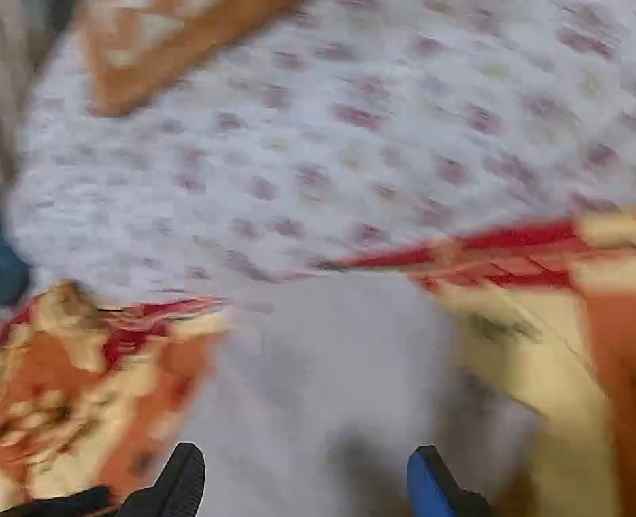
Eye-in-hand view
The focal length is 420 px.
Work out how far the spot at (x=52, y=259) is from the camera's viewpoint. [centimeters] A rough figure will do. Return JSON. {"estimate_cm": 79}
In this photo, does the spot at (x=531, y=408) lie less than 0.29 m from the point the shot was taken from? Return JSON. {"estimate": true}
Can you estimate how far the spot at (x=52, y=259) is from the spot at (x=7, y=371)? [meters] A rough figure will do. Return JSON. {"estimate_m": 0.29}
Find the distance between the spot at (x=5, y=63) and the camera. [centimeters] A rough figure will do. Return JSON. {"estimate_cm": 67}
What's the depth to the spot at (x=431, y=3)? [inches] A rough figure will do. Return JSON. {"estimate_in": 15}
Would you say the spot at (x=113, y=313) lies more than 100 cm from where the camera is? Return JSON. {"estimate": false}
